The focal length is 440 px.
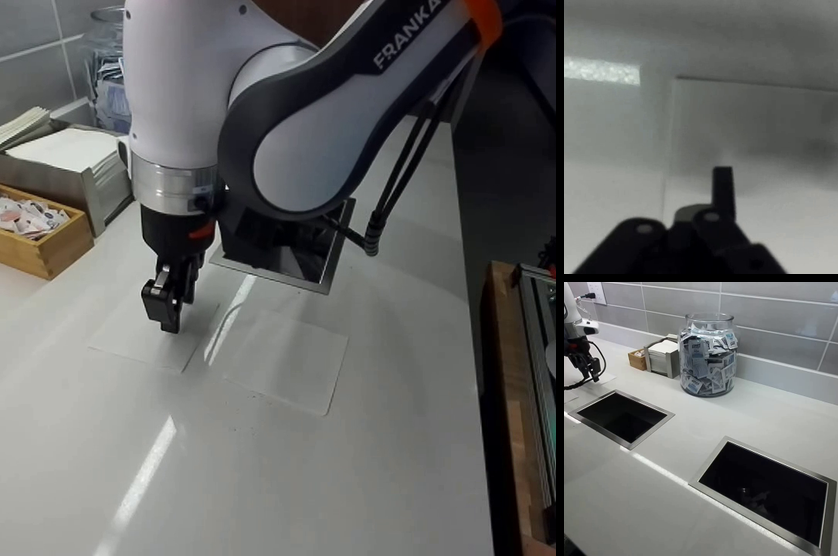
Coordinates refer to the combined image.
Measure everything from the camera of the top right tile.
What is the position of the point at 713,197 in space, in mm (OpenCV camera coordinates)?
(4, 19, 138)

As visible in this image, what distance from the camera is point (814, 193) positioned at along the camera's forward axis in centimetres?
18.1

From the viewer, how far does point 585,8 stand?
0.152 metres

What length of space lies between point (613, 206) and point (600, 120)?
3.9 centimetres

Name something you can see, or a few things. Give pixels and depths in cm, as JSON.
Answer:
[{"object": "glossy pale bench", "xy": [567, 230], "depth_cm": 18.9}]

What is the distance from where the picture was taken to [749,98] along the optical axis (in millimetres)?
164

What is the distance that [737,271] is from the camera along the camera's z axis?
0.301 ft

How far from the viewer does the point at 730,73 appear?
0.160 m

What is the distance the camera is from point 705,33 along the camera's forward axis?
15.5 centimetres

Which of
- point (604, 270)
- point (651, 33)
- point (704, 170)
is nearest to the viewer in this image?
point (604, 270)

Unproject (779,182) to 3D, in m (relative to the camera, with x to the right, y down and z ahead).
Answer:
(0.033, 0.019, 0.179)

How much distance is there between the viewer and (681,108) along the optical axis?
0.166m

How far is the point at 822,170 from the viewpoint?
0.177m

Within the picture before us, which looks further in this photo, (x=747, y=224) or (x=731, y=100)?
(x=747, y=224)

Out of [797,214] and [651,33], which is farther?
[797,214]

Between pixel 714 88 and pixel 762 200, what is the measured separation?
0.175ft

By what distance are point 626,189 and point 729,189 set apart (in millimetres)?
55

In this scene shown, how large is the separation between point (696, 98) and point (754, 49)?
2.8cm
